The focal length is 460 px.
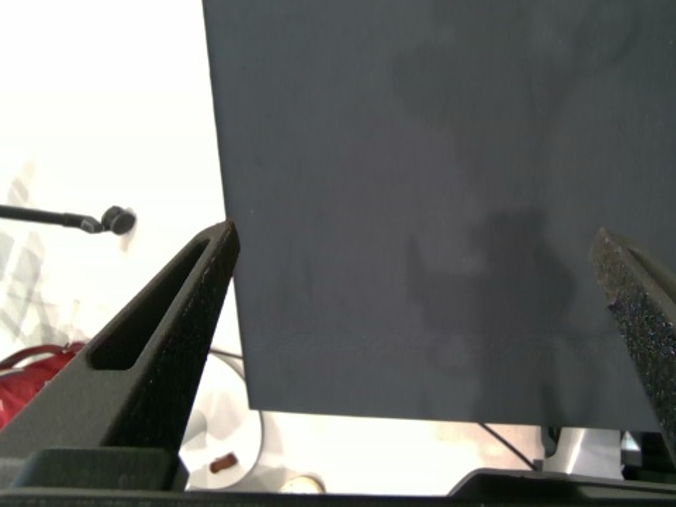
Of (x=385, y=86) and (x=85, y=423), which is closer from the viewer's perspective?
(x=85, y=423)

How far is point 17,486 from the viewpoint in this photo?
6.1 cm

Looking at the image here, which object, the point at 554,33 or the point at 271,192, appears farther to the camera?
the point at 271,192

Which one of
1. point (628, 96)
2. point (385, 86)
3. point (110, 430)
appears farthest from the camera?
point (385, 86)

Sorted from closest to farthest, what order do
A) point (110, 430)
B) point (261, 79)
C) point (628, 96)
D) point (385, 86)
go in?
point (110, 430) < point (628, 96) < point (385, 86) < point (261, 79)

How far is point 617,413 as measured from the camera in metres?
0.343

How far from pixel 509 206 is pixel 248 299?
254 mm

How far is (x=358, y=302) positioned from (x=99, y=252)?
1139mm

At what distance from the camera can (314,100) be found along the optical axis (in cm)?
39.9

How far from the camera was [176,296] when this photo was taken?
0.095m

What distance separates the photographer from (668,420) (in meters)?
0.086

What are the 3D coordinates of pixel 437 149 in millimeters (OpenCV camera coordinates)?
(81, -85, 367)

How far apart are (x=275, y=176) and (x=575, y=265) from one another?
26.6 centimetres

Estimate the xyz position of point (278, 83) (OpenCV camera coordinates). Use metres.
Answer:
(-0.052, -0.150, 0.409)

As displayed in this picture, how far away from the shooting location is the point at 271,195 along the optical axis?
42.5 centimetres

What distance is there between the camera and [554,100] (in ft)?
1.089

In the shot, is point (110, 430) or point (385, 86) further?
point (385, 86)

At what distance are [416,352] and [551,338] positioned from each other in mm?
113

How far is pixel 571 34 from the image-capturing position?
1.058 ft

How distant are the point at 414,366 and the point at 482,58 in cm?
26.1

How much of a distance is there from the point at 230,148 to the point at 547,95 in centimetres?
27.8

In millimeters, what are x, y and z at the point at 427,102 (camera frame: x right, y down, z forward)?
(73, -123, 365)

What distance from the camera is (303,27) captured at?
39.5 centimetres
